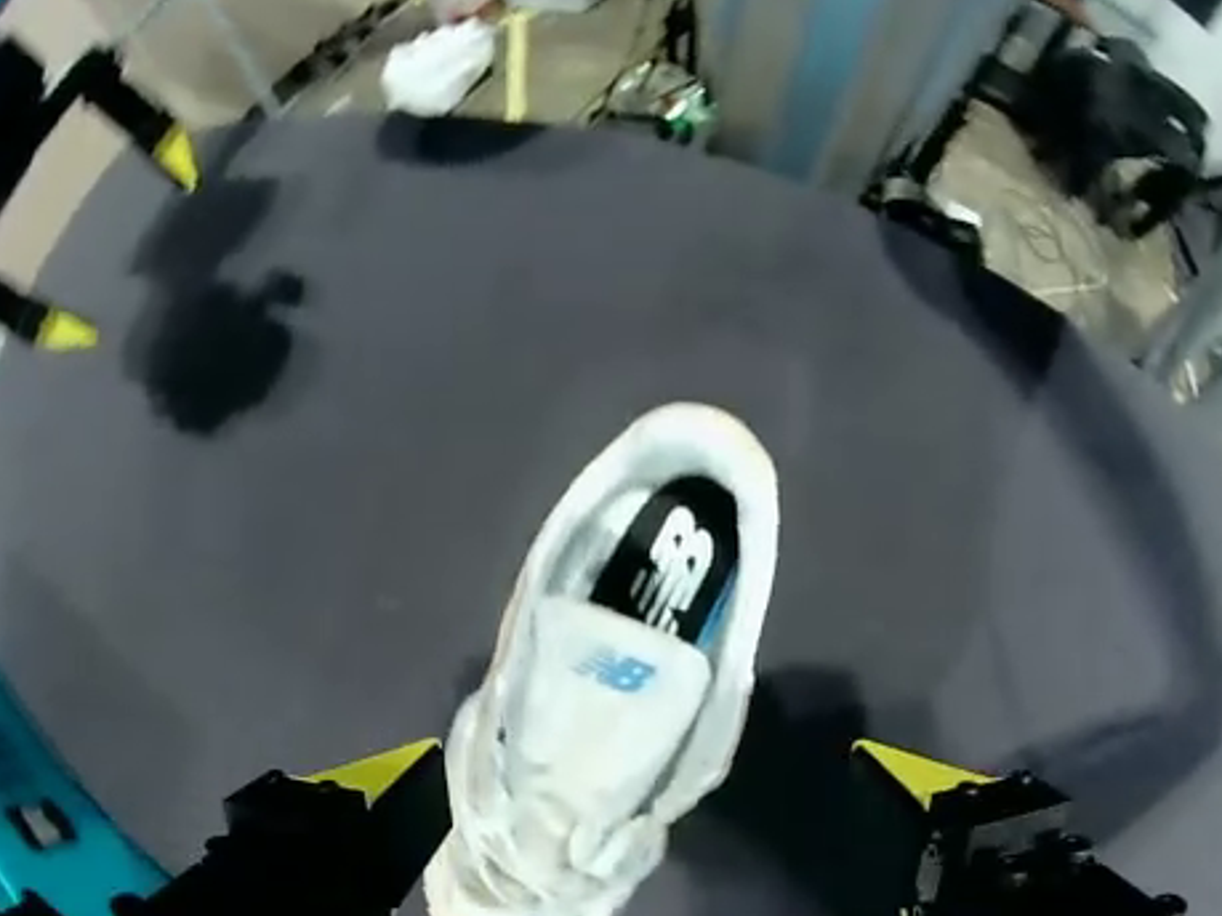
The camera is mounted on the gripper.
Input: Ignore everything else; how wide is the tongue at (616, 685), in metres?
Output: 0.056 metres
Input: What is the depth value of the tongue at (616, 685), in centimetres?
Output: 18.5 centimetres
